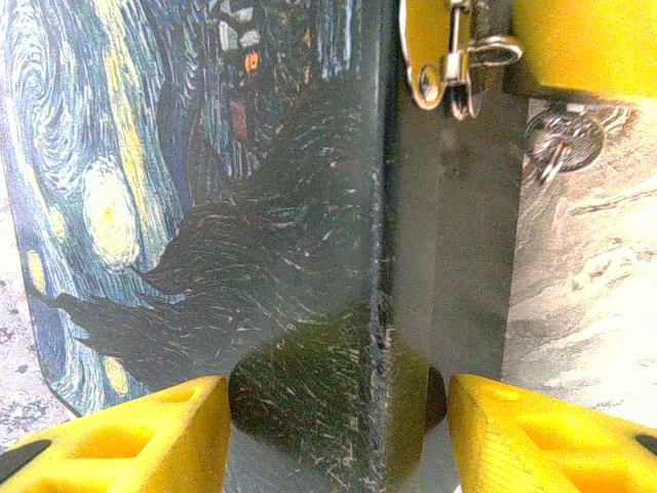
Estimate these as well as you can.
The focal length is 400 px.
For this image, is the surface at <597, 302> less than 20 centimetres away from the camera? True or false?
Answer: True.
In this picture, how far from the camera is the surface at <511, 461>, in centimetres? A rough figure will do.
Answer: 6 centimetres.
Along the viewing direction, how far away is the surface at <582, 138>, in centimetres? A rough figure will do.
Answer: 11 centimetres.
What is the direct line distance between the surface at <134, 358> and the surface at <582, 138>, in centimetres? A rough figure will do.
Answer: 14 centimetres.
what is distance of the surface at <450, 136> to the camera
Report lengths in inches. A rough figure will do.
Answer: 3 inches.
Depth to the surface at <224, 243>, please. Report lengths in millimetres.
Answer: 84 millimetres.
